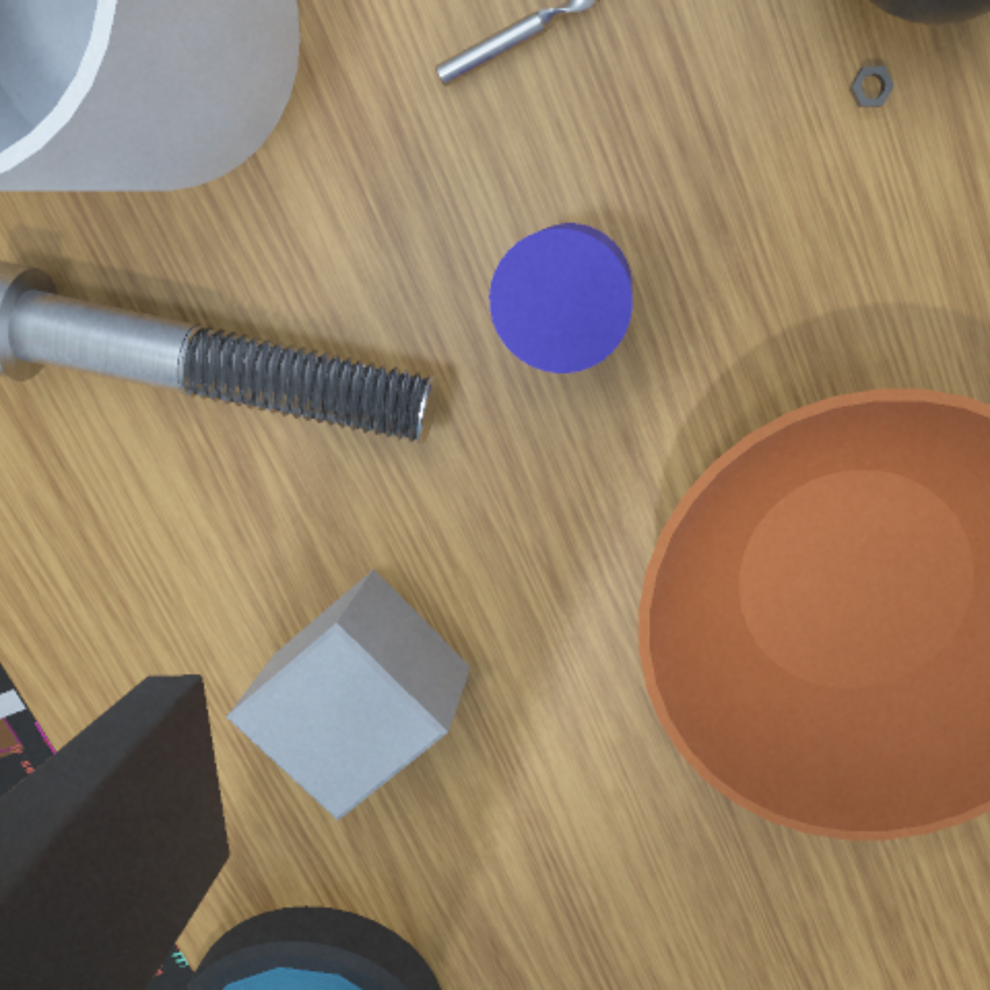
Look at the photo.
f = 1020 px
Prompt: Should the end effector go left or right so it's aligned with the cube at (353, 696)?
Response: left

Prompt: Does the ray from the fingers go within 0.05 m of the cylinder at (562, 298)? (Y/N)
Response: Y

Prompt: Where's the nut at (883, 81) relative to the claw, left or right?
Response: right

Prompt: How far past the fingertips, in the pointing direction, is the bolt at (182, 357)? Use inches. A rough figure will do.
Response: approx. 7 in

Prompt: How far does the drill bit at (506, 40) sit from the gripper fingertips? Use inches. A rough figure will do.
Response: approx. 9 in

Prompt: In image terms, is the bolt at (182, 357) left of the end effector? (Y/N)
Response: Y

